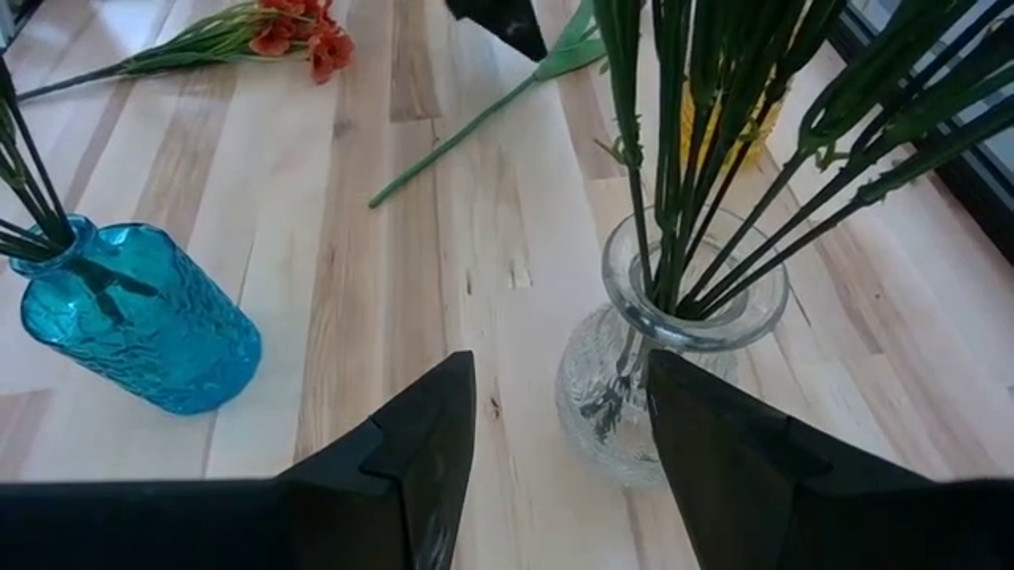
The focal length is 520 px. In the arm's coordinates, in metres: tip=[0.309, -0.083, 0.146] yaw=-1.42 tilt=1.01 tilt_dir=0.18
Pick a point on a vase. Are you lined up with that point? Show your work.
Vase: at (124, 306)
Going straight down, the gripper lands at: (552, 534)
Offset right in the picture ≈ -0.171 m
Offset up in the picture ≈ 0.066 m
Picture right, in the arm's axes = (cos(yaw), sin(yaw)) = (cos(-1.42), sin(-1.42)) = (0.150, -0.989)
Picture up, in the arm's axes = (-sin(yaw), cos(yaw)) = (0.989, 0.150)
Move = offset right × picture right + offset up × picture up = -0.171 × (0.150, -0.989) + 0.066 × (0.989, 0.150) = (0.040, 0.179) m
New position = tip + move = (0.309, -0.083) + (0.040, 0.179) = (0.349, 0.096) m
Distance to move = √(0.040² + 0.179²) = 0.183 m
Lined up (within 0.02 m)? 0.183 ≥ 0.02, so no
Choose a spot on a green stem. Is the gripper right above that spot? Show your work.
Green stem: at (529, 81)
Going straight down, the gripper lands at: (552, 534)
Offset right in the picture ≈ -0.005 m
Offset up in the picture ≈ 0.326 m
Picture right, in the arm's axes = (cos(yaw), sin(yaw)) = (cos(-1.42), sin(-1.42)) = (0.150, -0.989)
Picture up, in the arm's axes = (-sin(yaw), cos(yaw)) = (0.989, 0.150)
Move = offset right × picture right + offset up × picture up = -0.005 × (0.150, -0.989) + 0.326 × (0.989, 0.150) = (0.322, 0.054) m
New position = tip + move = (0.309, -0.083) + (0.322, 0.054) = (0.631, -0.029) m
Distance to move = √(0.322² + 0.054²) = 0.326 m
Lined up (within 0.02 m)? 0.326 ≥ 0.02, so no
